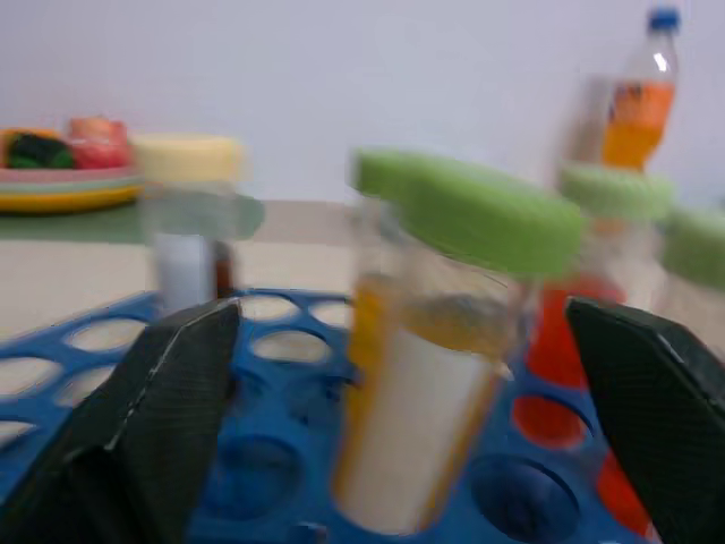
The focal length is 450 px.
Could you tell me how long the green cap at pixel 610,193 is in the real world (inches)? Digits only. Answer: 1.3
